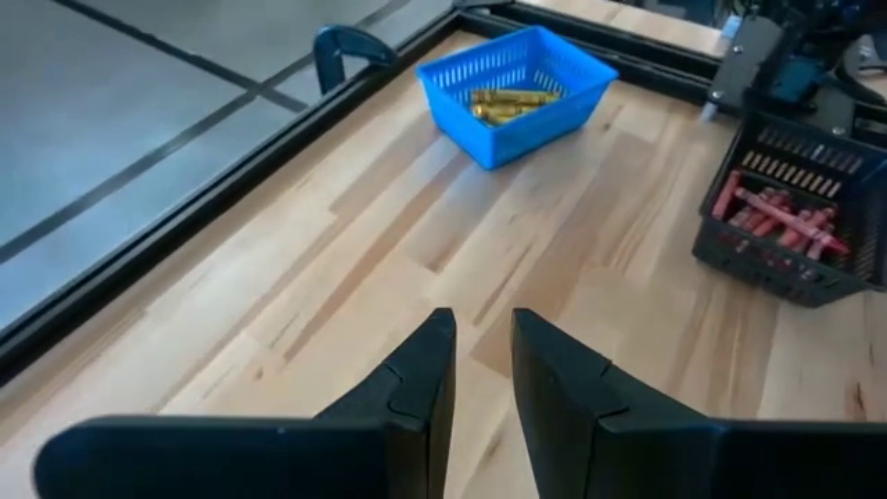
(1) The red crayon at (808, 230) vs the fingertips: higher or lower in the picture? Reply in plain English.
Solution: In the picture, the red crayon at (808, 230) appears higher than the fingertips.
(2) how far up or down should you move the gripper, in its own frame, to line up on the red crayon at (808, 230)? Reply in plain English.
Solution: The up/down move of the end effector in its own frame that lines it up with the red crayon at (808, 230) is 1.7 in down.
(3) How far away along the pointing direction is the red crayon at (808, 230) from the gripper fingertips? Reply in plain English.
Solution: The axial distance from the jaws to the red crayon at (808, 230) is 8.8 in.
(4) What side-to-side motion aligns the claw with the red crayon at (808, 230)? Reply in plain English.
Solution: The arm's lateral step to align the jaws with the red crayon at (808, 230) is 10.2 in to the right.
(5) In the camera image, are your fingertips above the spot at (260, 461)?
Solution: Yes.
